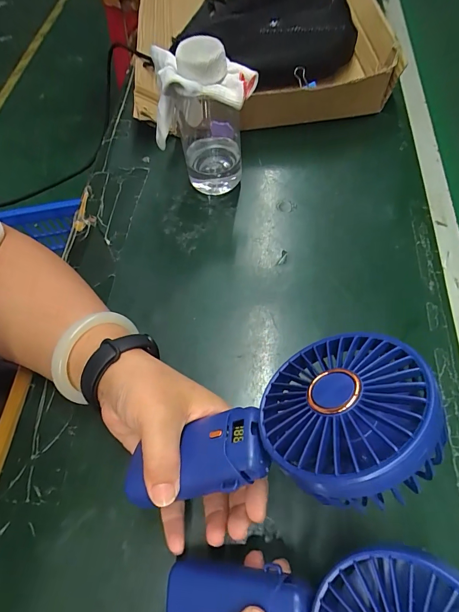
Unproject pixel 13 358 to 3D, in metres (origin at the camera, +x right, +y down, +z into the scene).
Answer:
(-0.186, 0.045, 0.298)

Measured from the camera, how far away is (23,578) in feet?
0.848

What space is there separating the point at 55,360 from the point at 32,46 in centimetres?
189.1

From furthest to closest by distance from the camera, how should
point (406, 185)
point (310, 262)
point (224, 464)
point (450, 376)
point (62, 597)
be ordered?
point (406, 185) → point (310, 262) → point (450, 376) → point (62, 597) → point (224, 464)

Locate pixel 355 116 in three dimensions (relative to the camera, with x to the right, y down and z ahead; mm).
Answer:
(167, -251, 459)

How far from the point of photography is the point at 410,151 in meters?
0.434

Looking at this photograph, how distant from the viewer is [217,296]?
1.178 ft

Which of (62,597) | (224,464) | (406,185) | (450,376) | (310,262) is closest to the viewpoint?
(224,464)

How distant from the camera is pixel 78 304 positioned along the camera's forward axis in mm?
279

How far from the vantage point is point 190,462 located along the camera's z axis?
0.201 m

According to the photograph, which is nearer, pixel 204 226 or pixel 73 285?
pixel 73 285

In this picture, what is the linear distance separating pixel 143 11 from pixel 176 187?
0.311m

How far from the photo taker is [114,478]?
284 mm

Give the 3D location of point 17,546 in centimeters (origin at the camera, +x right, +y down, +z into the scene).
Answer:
(-16.3, 18.5, 26.7)

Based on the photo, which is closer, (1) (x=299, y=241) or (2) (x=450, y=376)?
(2) (x=450, y=376)

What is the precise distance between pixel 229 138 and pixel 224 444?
33.9cm

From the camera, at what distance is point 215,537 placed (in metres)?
0.219

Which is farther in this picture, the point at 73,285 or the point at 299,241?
the point at 299,241

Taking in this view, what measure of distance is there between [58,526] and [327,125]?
52.6 cm

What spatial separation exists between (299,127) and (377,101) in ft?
0.333

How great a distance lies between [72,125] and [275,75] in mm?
1077

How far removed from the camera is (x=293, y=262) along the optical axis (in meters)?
0.369

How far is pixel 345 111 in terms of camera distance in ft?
1.475
